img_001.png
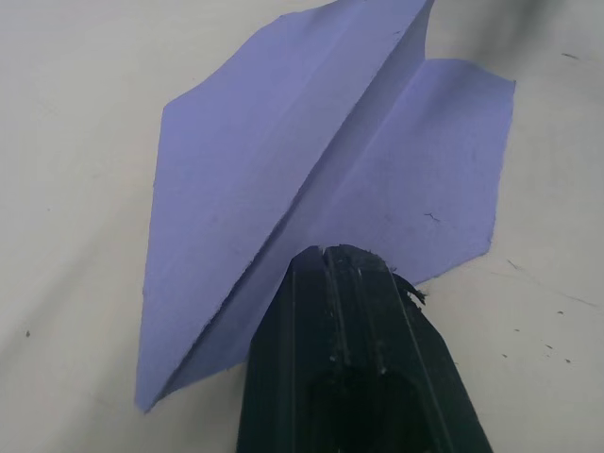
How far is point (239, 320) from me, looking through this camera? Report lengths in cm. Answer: Looking through the camera, point (239, 320) is about 8.4cm away.
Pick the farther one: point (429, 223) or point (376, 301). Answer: For point (429, 223) versus point (376, 301), the deeper object is point (429, 223).
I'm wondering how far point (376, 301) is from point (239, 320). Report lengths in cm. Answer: A straight line from point (239, 320) to point (376, 301) would be 3.4cm long.
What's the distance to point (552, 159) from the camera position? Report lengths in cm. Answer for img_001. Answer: Measured from the camera, point (552, 159) is 11.2cm away.
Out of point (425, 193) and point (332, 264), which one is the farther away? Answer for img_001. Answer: Out of point (425, 193) and point (332, 264), the one further from the camera is point (425, 193).
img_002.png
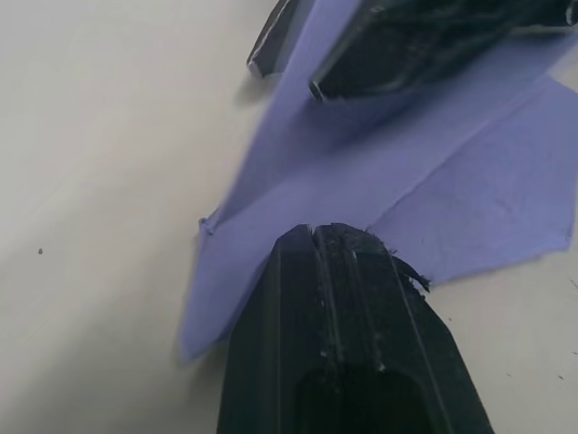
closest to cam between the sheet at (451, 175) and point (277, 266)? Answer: Between the sheet at (451, 175) and point (277, 266), the one that comes first in depth is point (277, 266).
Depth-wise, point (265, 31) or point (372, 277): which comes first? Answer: Of point (265, 31) and point (372, 277), the lower depth value goes to point (372, 277).
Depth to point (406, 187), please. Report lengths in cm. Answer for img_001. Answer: The distance between the camera and point (406, 187) comes out to 10.7cm.
